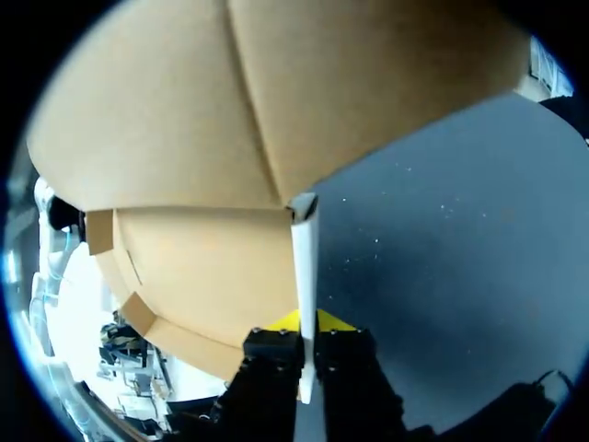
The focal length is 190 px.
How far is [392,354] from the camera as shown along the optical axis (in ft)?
0.488

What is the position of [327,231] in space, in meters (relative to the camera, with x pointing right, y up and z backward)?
(0.023, 0.006, -0.236)

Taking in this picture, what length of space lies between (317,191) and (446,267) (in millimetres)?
189

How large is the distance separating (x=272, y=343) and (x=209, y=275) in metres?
0.074

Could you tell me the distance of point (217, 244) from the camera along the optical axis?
0.348 feet

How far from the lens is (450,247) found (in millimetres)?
153

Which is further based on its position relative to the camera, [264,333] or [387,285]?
[387,285]

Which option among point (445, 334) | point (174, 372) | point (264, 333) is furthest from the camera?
point (174, 372)

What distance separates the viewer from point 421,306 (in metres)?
0.153

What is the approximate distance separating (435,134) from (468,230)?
5.55 inches

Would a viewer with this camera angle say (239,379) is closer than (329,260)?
Yes

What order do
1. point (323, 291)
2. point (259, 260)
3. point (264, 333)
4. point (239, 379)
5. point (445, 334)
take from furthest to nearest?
1. point (323, 291)
2. point (445, 334)
3. point (259, 260)
4. point (264, 333)
5. point (239, 379)

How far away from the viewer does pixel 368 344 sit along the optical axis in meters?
0.069

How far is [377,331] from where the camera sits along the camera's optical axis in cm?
16.6

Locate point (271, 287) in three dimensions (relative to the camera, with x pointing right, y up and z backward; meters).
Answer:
(-0.022, -0.030, -0.110)

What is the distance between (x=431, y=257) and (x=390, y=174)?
11.2cm

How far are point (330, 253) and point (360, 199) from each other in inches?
2.96

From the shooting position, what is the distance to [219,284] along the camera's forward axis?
11.7 cm

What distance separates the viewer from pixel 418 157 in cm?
20.0

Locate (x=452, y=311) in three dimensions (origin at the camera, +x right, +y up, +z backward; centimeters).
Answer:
(13.5, -7.0, -13.4)

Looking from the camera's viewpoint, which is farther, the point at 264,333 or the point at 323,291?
the point at 323,291

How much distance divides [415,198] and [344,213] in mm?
88

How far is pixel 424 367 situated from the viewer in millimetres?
127
